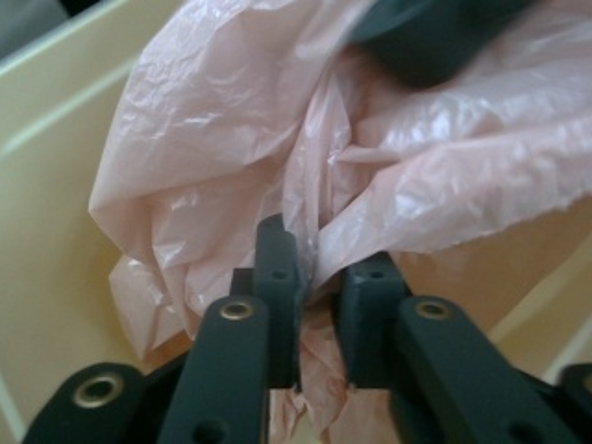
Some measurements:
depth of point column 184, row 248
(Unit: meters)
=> 0.14
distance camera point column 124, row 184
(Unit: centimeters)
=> 11
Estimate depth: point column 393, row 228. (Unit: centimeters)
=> 8
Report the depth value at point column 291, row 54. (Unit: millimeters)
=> 98
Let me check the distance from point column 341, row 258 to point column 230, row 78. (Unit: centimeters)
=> 5
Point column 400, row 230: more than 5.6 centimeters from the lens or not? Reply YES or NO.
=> YES
